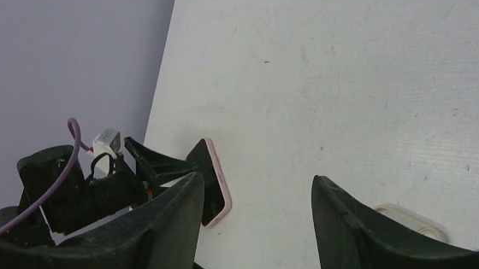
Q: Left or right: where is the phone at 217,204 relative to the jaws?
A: Looks like left.
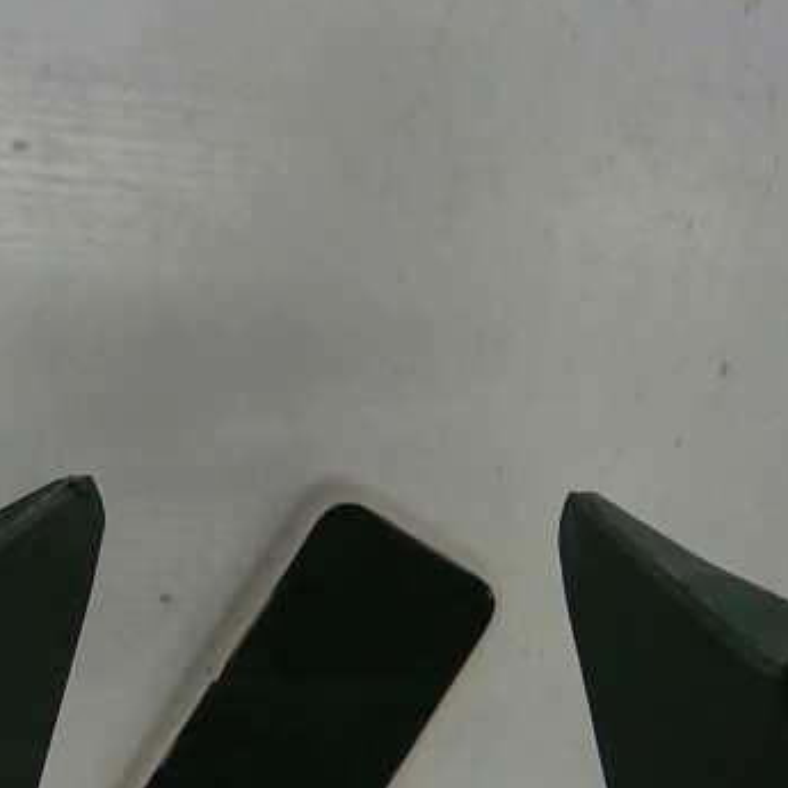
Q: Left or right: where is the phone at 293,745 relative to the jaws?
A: Looks like left.
